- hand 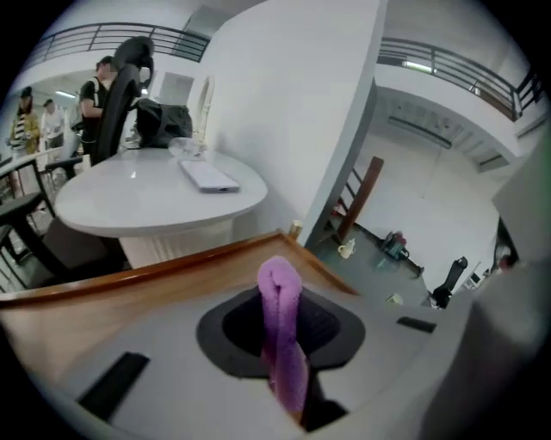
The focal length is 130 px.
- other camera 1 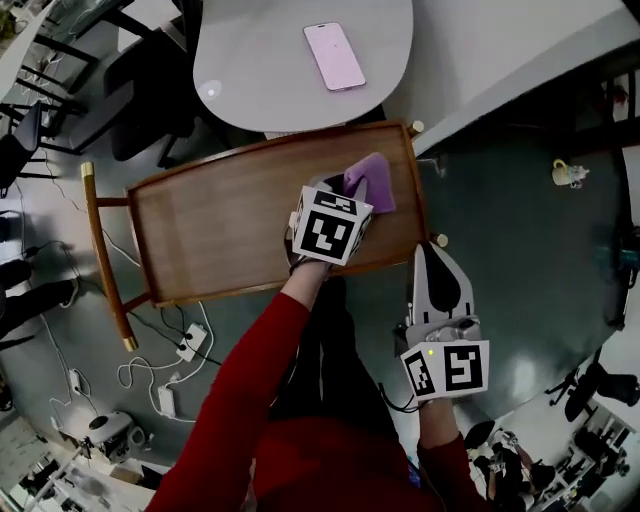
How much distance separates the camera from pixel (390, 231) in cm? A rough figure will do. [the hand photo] 204 centimetres
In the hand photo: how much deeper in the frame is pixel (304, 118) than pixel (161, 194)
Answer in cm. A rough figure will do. 25 centimetres
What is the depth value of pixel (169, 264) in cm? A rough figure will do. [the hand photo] 13 centimetres
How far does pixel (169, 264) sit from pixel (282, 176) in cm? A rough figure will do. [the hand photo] 45 centimetres
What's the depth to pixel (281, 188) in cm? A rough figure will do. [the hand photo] 50 centimetres
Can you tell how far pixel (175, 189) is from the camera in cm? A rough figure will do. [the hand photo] 15 centimetres
